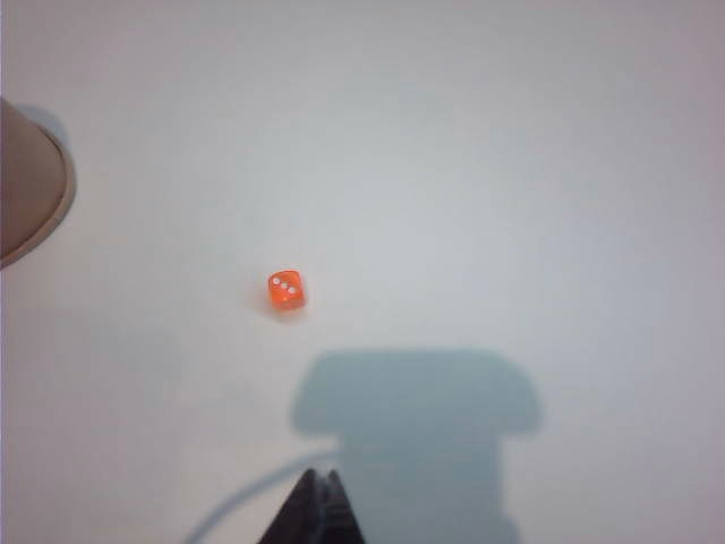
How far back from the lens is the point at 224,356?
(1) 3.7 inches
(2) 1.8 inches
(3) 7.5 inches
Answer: 3
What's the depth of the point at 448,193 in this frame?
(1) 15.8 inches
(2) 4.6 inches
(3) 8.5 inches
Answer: 3
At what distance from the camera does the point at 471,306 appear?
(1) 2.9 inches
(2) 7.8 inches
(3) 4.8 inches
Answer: 2
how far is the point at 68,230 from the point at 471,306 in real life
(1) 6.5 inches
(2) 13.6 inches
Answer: 1
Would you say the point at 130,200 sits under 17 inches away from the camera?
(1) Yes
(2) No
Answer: 1
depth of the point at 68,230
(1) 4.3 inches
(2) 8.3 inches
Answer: 2
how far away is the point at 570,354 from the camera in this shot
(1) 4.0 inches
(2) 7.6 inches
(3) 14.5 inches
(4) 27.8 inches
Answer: 2
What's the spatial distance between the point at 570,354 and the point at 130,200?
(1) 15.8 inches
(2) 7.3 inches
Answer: 2
